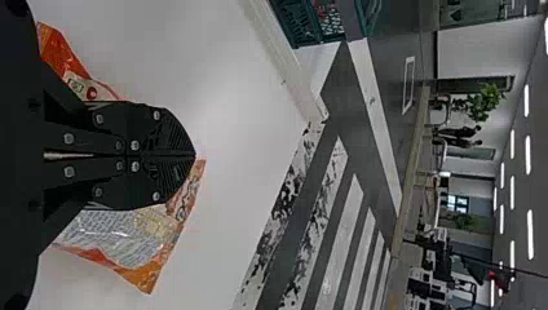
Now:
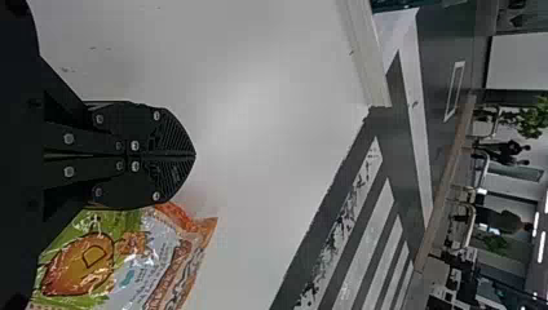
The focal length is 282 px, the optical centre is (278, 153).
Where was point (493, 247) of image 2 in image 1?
[460, 225]
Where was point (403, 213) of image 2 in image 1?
[374, 205]
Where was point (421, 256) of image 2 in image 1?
[397, 242]
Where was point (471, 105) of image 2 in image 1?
[426, 95]
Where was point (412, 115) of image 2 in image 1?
[371, 111]
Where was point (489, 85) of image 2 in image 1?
[440, 76]
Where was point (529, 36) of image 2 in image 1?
[467, 29]
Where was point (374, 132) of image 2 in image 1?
[336, 132]
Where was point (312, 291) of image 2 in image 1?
[294, 290]
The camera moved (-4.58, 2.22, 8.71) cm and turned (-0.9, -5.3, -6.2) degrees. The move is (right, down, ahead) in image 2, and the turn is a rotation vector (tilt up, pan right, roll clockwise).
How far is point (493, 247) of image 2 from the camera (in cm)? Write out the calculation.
Match in image 1: (460, 225)
Lens distortion: small
Corrected for the turn = (460, 225) rotated by (0.9, 5.3, 6.2) degrees = (489, 247)
Shift in x = 489 - 493 = -4 px, too small to triangulate
Estimated depth: about 1212.1 cm
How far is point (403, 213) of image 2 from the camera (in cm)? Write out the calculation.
Match in image 1: (374, 205)
Lens distortion: small
Corrected for the turn = (374, 205) rotated by (0.9, 5.3, 6.2) degrees = (397, 214)
Shift in x = 397 - 403 = -6 px, too small to triangulate
Estimated depth: about 410.0 cm
